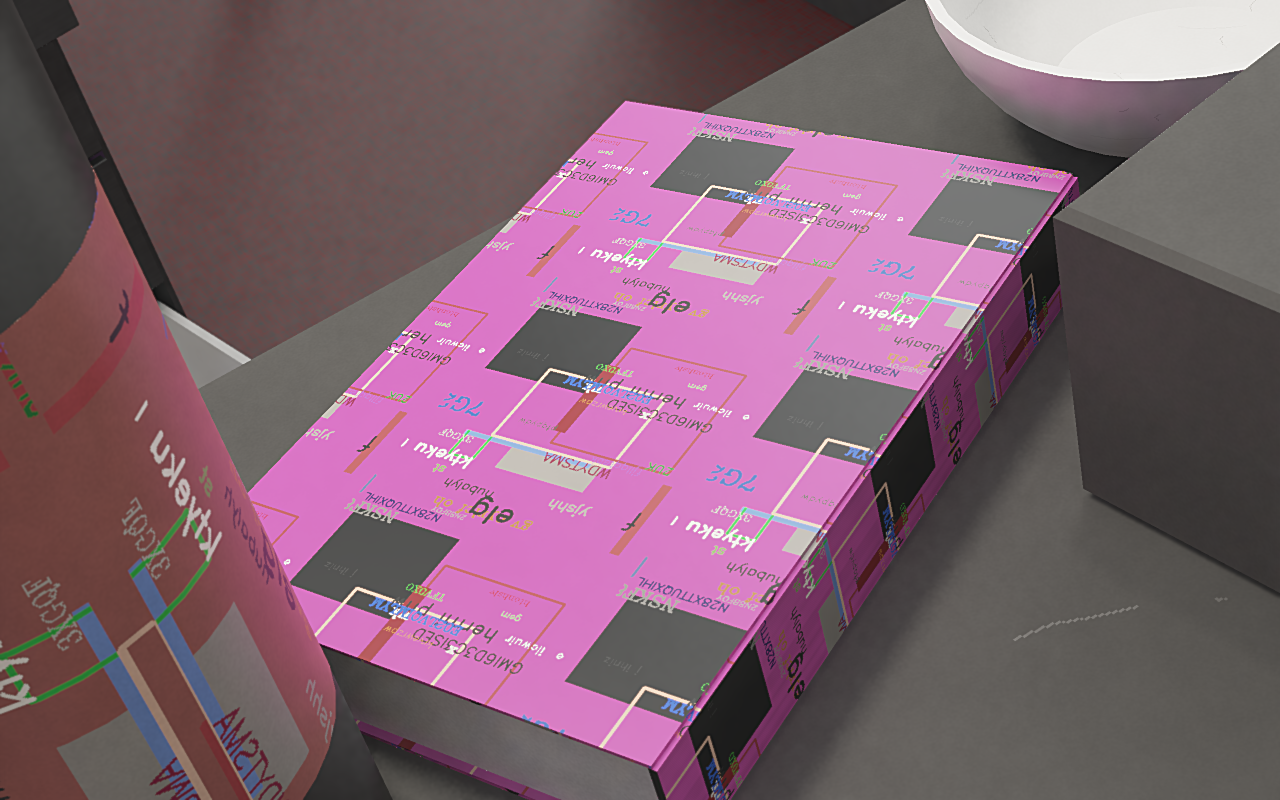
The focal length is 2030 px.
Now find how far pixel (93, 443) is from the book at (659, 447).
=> Approx. 0.149 m
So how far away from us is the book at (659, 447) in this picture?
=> Approx. 0.414 m
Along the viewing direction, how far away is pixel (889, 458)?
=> Approx. 0.402 m
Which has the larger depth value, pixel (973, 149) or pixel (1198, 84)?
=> Pixel (973, 149)
